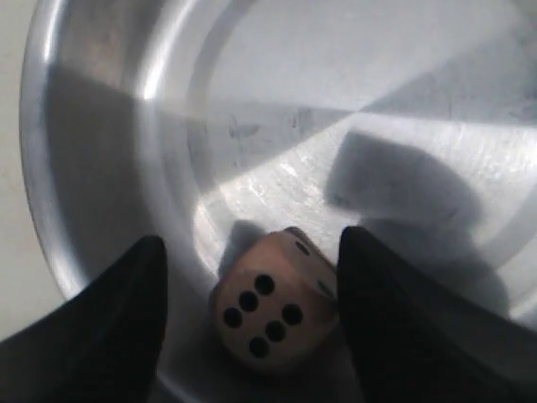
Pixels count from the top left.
Input: Please work out how wide the die near <273, 304> is.
(A) 39 millimetres (B) 24 millimetres
Output: (A) 39 millimetres
Input: In this picture, how far from the camera is the die near <273, 304>?
(A) 234 millimetres (B) 948 millimetres (C) 471 millimetres (D) 116 millimetres
Output: (D) 116 millimetres
